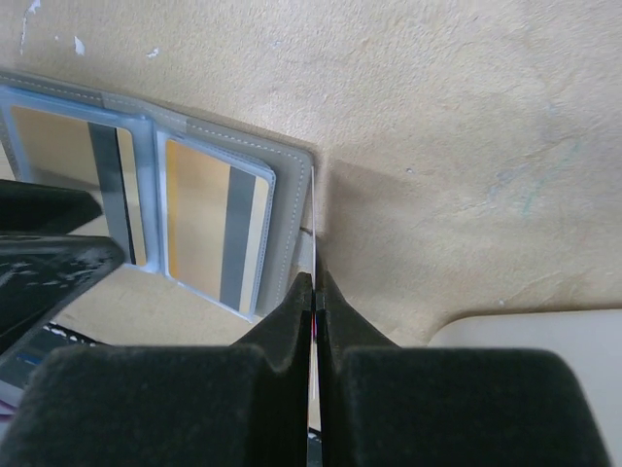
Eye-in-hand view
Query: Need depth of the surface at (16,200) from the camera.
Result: Maybe 6 inches.
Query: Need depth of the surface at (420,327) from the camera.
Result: Maybe 8 inches.
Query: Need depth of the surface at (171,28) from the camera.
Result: Maybe 6 inches.
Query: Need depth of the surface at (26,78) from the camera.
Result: Maybe 7 inches.
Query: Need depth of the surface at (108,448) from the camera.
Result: Maybe 1 inch.
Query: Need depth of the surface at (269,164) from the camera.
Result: Maybe 7 inches.
